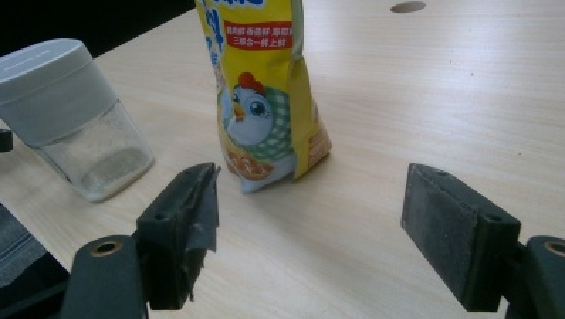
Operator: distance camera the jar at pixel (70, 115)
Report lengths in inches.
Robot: 8.1 inches or so.
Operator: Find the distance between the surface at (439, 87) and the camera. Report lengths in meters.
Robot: It's 0.285 meters away.
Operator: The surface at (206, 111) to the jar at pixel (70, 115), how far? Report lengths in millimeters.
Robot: About 161 millimeters.
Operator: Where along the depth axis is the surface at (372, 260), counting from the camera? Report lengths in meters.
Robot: Roughly 0.176 meters from the viewpoint.
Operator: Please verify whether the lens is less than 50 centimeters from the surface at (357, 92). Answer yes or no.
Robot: Yes.
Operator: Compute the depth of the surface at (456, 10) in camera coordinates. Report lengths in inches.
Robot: It's 15.9 inches away.
